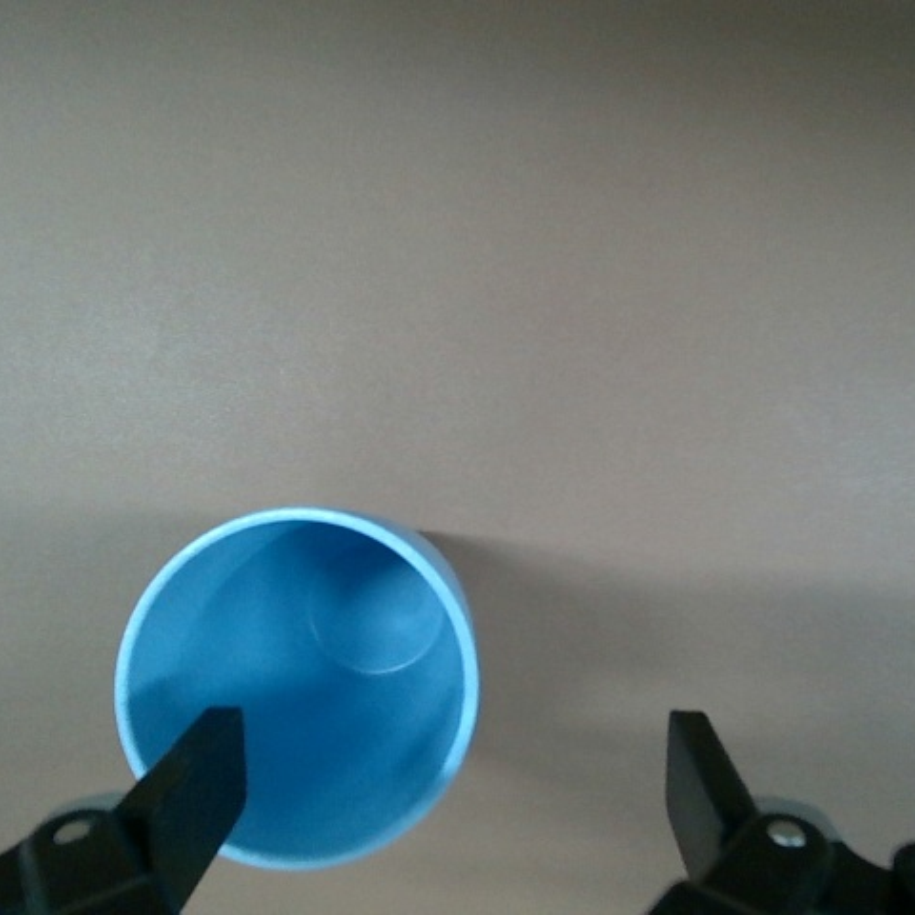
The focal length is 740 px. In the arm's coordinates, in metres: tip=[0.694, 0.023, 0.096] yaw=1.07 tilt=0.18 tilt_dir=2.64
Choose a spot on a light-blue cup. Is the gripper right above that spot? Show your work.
Light-blue cup: pixel (319, 620)
Where the gripper would land: (463, 728)
Gap right in the image ≈ -0.055 m
Gap up in the image ≈ 0.011 m
Image right, in the arm's axes = (cos(yaw), sin(yaw)) = (cos(1.07), sin(1.07)) = (0.480, 0.877)
Image up, in the arm's axes = (-sin(yaw), cos(yaw)) = (-0.877, 0.480)
Move = gap right × image right + gap up × image up = -0.055 × (0.480, 0.877) + 0.011 × (-0.877, 0.480) = (-0.036, -0.043) m
New position = tip + move = (0.694, 0.023) + (-0.036, -0.043) = (0.658, -0.020) m
Length of the move = √((-0.036)² + (-0.043)²) = 0.056 m
Lined up (within 0.02 m)? 0.056 ≥ 0.02, so no
